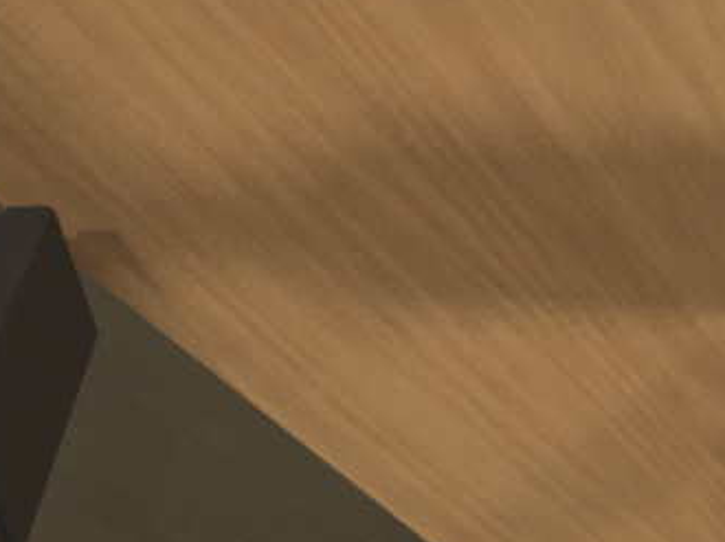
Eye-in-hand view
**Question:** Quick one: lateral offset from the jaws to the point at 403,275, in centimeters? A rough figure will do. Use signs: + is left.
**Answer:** 1

